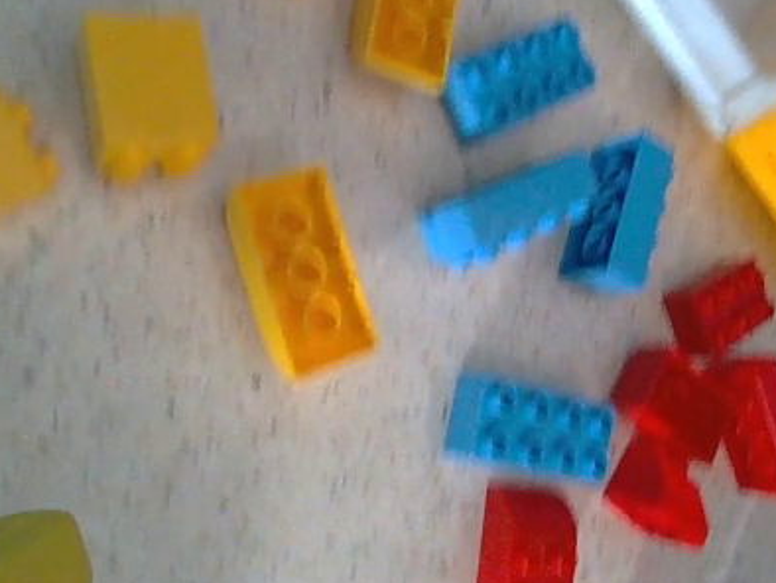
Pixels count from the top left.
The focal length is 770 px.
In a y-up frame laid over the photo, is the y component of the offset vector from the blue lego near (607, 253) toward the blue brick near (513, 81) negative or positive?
positive
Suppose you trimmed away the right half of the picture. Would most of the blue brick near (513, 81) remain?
no
